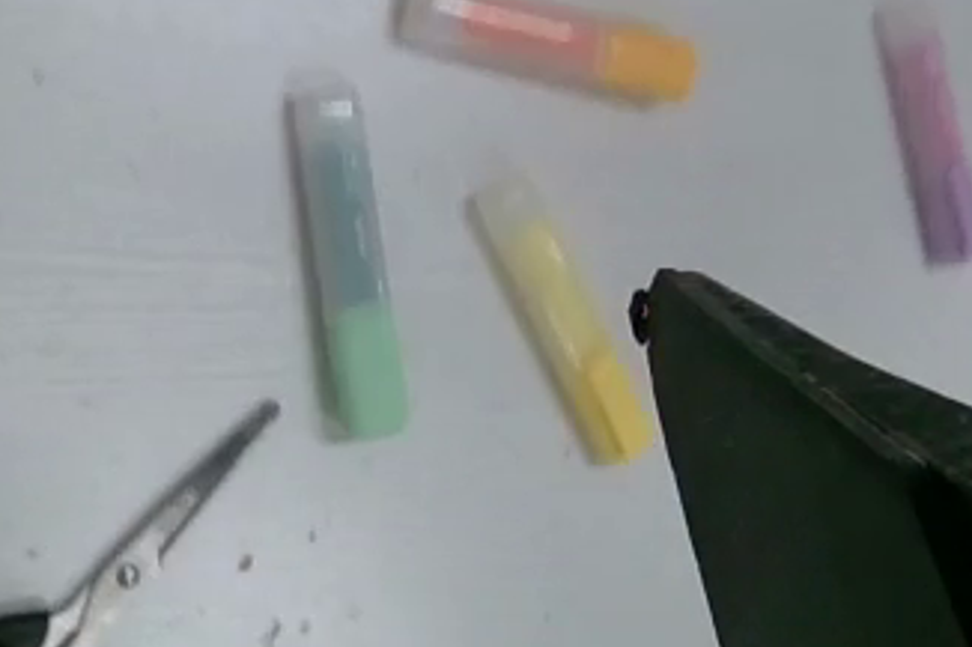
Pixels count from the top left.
Input: Measuring each object's horizontal distance from the right edge of the image, which is farther, the green marker @ (326, 120) or the pink marker @ (943, 186)?
Output: the green marker
Input: To give the pink marker @ (943, 186) more sideways clearance from the green marker @ (326, 120), which way should the pink marker @ (943, 186) be slid in the image, left or right?
Output: right
Input: In the camera view, is neither 'the gripper is right of the yellow marker @ (526, 245)' nor 'the yellow marker @ (526, 245) is left of the gripper' false?
Output: no
